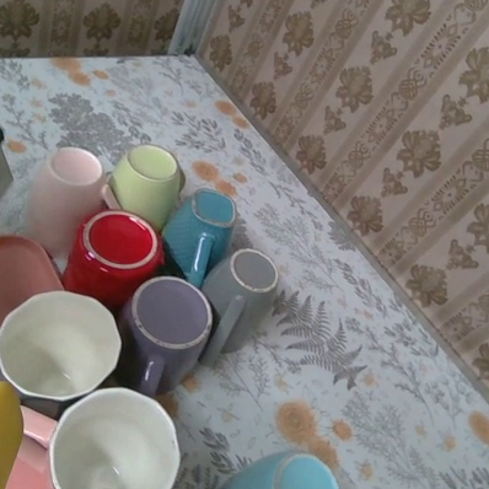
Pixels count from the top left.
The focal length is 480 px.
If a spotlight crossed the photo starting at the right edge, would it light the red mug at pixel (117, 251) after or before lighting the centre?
after

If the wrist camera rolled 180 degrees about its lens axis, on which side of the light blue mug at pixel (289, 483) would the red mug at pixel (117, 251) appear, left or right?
right

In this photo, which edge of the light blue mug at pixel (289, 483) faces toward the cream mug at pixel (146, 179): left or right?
left

